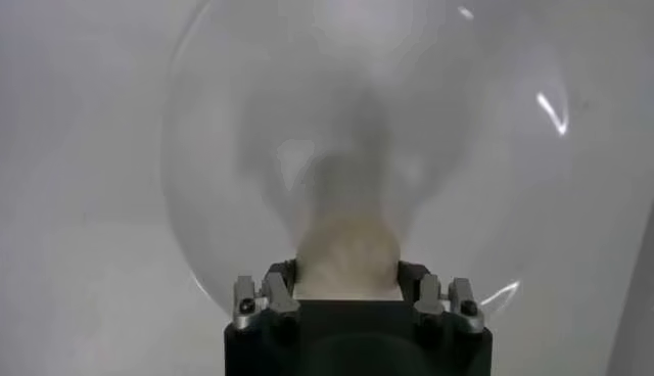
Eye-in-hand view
| direct distance pixel x=394, y=99–the plate near x=205, y=174 | 14 cm. |
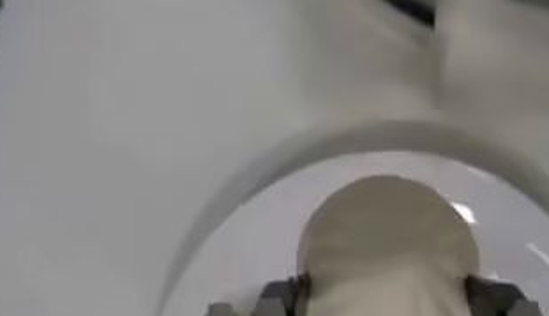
| direct distance the bun near x=383, y=260–pixel x=207, y=112 | 22 cm. |
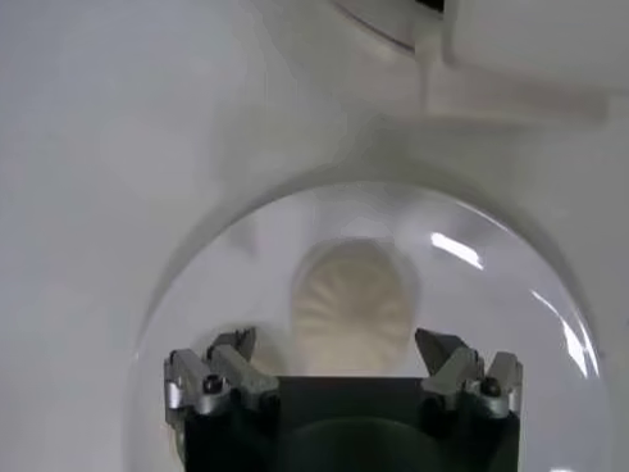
| direct distance pixel x=35, y=121–the pleated baozi near x=351, y=308 | 26 cm. |
